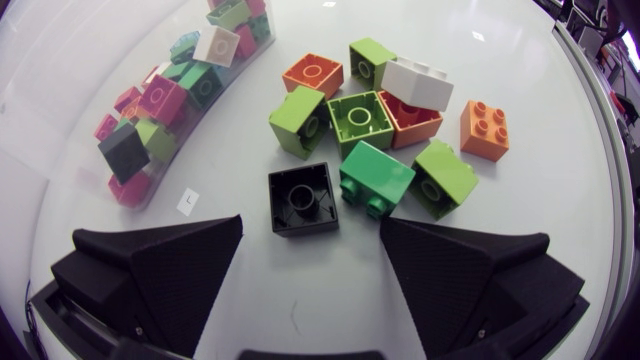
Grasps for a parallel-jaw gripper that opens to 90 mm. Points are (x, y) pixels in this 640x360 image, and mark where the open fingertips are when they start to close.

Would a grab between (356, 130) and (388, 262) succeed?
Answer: Yes

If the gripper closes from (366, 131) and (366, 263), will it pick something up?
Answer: Yes

